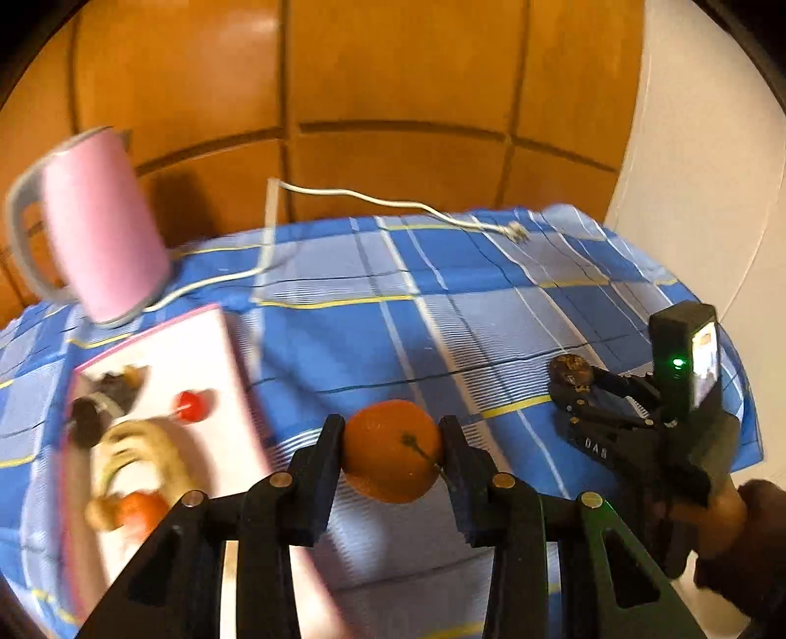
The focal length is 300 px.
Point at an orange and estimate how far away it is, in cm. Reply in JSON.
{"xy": [386, 469], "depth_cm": 9.5}
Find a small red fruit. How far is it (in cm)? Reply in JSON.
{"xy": [189, 404], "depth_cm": 18.5}
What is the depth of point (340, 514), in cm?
15.6
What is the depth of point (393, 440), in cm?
9.8
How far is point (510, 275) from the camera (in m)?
0.37
